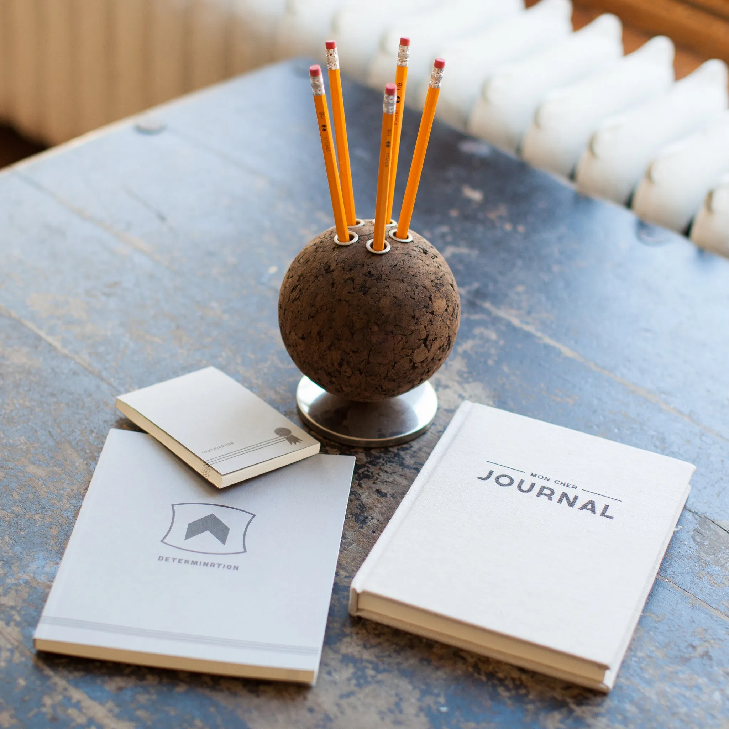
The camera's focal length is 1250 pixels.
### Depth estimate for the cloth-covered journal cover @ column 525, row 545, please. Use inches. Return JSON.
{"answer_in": 29.7}

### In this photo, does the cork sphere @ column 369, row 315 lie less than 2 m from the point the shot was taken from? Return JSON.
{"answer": true}

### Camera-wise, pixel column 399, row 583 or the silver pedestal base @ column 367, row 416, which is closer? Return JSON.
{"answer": "pixel column 399, row 583"}

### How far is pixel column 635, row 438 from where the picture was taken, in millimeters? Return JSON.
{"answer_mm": 884}

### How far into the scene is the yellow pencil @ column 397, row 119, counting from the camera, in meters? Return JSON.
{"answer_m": 0.785}

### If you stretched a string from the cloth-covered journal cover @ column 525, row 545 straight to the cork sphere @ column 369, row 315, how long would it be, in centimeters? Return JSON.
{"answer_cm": 17.0}

